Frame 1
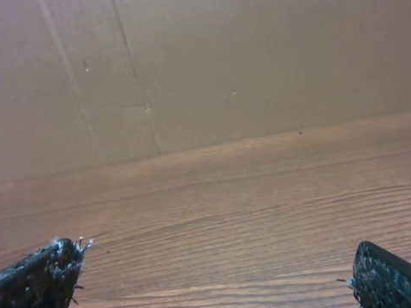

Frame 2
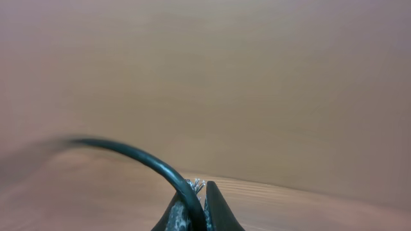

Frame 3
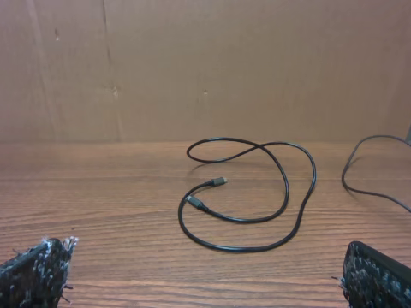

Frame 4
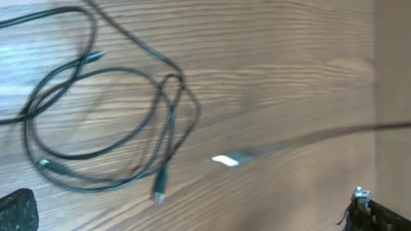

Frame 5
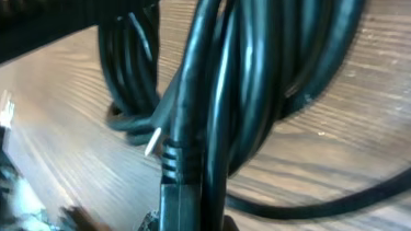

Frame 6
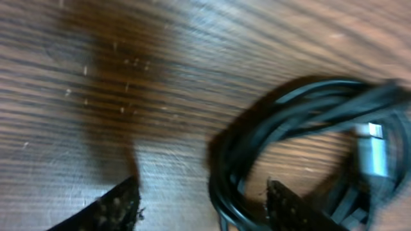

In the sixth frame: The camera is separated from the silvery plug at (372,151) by 10.7 cm.
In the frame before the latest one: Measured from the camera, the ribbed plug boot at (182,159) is 8.1 cm away.
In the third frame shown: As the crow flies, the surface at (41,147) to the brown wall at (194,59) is 38.3 cm.
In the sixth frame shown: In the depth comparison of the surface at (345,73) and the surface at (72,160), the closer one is the surface at (72,160).
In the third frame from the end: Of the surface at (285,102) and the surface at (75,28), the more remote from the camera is the surface at (285,102).
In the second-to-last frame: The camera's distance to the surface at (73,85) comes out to 52.7 cm.
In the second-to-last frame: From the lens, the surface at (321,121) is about 23.0 cm away.
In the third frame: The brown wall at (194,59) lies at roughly 56.6 cm from the camera.
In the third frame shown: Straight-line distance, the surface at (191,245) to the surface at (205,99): 34.4 cm.
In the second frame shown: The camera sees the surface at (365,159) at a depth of 49.7 cm.
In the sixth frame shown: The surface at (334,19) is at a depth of 9.8 cm.
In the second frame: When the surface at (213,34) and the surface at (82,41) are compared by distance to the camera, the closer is the surface at (213,34).
